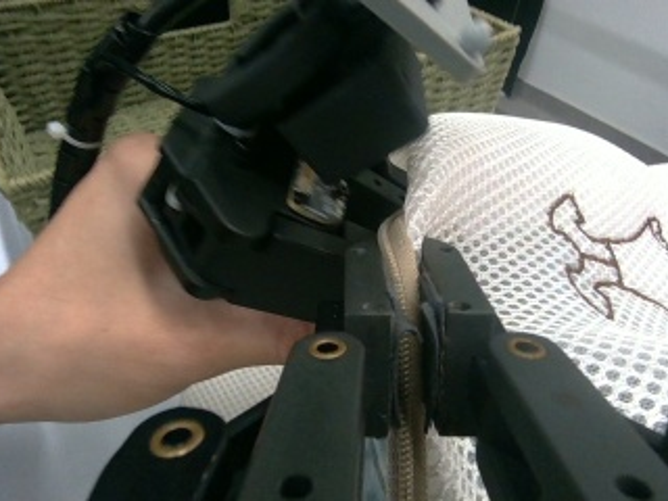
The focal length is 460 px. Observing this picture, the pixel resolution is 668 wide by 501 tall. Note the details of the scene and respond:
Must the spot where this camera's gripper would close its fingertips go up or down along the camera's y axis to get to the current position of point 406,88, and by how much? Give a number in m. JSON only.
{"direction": "up", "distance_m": 0.042}

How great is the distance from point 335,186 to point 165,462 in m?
0.086

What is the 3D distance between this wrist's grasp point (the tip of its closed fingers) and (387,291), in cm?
2.8

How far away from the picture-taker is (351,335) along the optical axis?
0.250 ft

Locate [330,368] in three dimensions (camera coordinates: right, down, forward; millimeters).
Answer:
(0, 17, 65)

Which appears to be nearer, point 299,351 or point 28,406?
point 299,351

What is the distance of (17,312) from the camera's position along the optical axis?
0.440ft

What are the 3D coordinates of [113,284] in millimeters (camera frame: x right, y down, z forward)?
(-64, 10, 135)

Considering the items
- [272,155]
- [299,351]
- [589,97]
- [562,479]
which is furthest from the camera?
[589,97]

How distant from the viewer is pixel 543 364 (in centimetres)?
6.3

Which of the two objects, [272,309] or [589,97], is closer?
[272,309]

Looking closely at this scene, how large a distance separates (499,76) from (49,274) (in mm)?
374

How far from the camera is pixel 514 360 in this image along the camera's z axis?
0.064 m

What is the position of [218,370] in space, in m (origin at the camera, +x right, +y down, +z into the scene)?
(-0.036, 0.037, 0.143)

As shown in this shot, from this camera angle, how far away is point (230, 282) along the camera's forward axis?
11.6cm

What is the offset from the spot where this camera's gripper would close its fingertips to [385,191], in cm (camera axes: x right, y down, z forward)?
(0.2, -2.6, 3.5)

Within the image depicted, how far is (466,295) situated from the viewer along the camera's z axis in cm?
8.0

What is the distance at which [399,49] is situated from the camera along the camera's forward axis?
0.322 ft

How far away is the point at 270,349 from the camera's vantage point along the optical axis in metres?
0.141

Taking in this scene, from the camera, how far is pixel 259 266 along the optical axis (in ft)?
0.371

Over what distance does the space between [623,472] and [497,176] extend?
14.9 cm

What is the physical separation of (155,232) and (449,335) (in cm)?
8.4

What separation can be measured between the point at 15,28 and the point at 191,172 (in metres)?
0.411

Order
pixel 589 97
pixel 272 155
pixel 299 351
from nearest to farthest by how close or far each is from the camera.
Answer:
pixel 299 351 → pixel 272 155 → pixel 589 97

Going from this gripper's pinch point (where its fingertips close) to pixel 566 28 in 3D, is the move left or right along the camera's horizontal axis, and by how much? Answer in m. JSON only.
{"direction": "right", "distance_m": 0.787}

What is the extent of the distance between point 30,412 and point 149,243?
2.53 inches

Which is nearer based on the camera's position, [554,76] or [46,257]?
[46,257]
